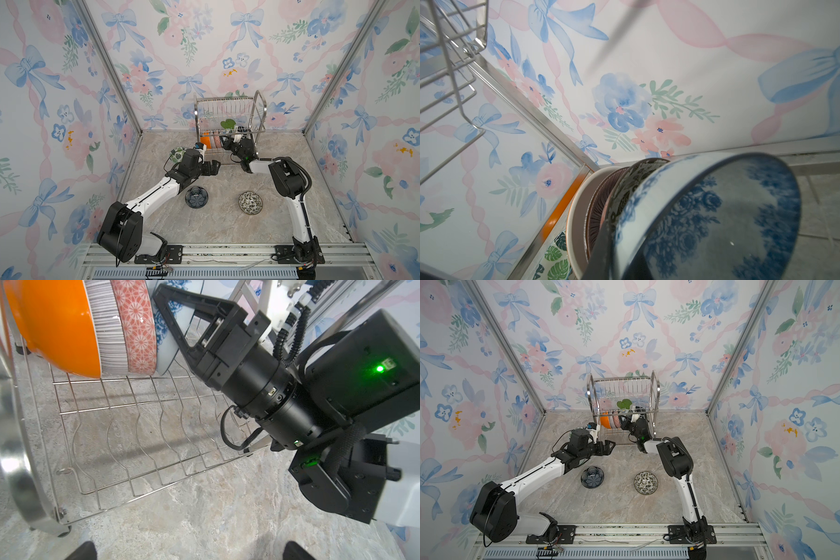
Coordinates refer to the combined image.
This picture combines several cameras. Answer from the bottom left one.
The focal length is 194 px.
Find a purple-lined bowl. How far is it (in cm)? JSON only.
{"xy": [135, 322], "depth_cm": 19.0}
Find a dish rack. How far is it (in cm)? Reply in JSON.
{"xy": [12, 454], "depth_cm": 10.0}
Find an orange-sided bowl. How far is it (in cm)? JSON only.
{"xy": [54, 315], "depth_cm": 15.7}
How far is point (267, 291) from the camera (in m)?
0.182
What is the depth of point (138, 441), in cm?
28.6
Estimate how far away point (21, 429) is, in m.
0.104
